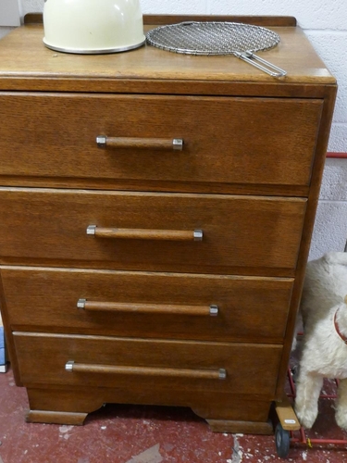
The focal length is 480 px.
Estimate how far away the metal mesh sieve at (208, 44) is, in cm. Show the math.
Edges: (146, 38), (286, 72)
Physical span ≈ 27.9 cm
Span in pixels = √((286 − 146)² + (72 − 38)²) = 144 px
Distance = focal length × physical span / span in pixels = 480 × 27.9 / 144 = 93.0 cm
